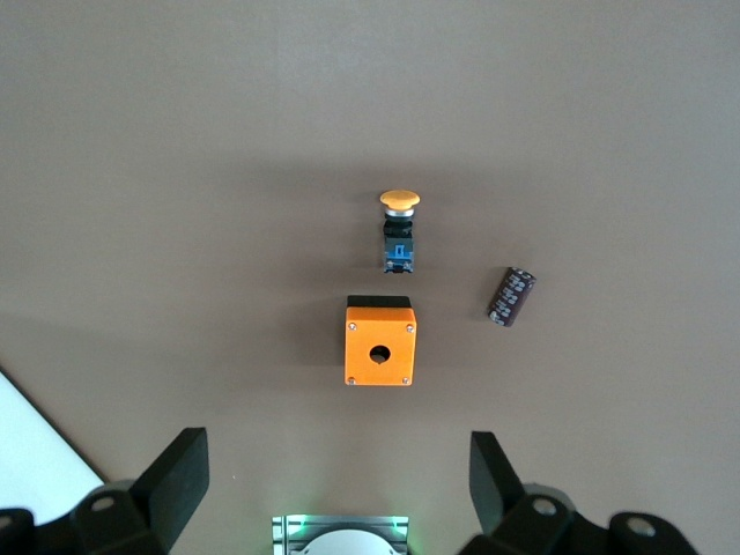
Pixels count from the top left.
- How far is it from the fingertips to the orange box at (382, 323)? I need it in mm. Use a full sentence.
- The straight-line distance between the gripper tips and the orange box is 288 millimeters.
